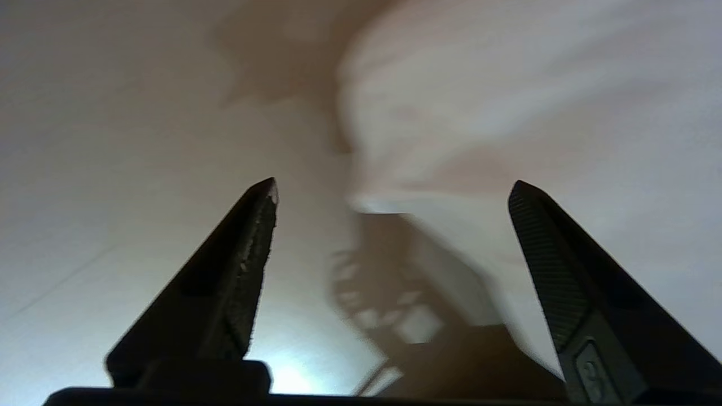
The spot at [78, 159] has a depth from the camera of 10.5 in.
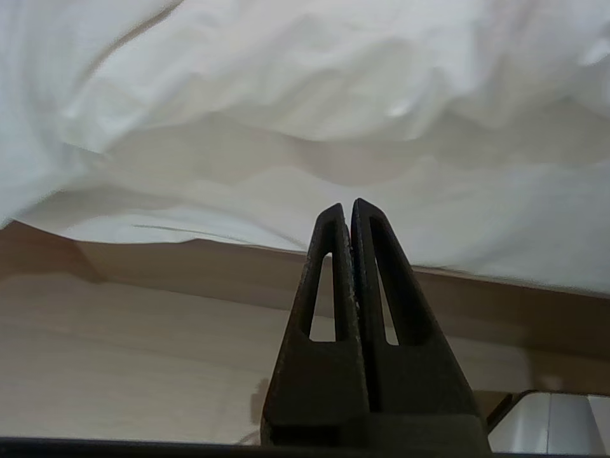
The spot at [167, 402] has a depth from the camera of 28.1 in.
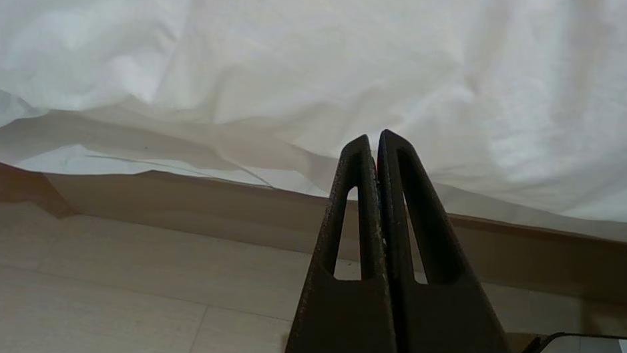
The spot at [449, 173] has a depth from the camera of 13.9 in.
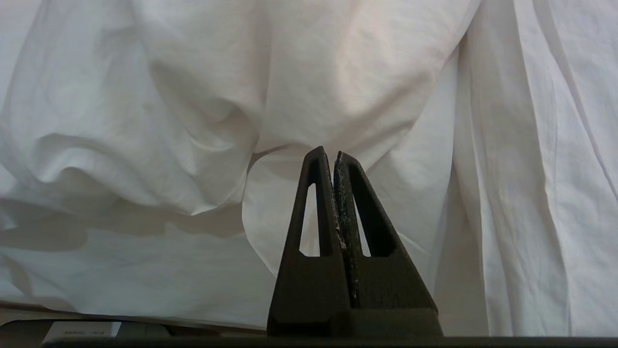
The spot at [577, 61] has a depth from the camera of 5.9 in.
